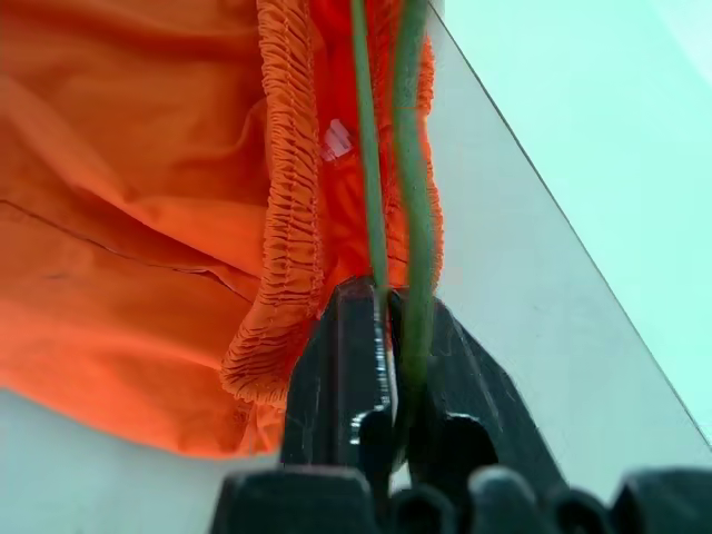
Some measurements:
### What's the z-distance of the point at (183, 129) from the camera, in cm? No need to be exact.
Somewhere near 17 cm.

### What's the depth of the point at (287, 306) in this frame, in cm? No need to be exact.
That's 10 cm.

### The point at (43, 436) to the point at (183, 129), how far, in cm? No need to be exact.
roughly 12 cm

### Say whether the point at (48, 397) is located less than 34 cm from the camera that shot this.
Yes

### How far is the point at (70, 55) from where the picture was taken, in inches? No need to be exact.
The point at (70, 55) sits about 7 in away.

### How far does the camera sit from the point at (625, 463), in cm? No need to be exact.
Somewhere near 26 cm.

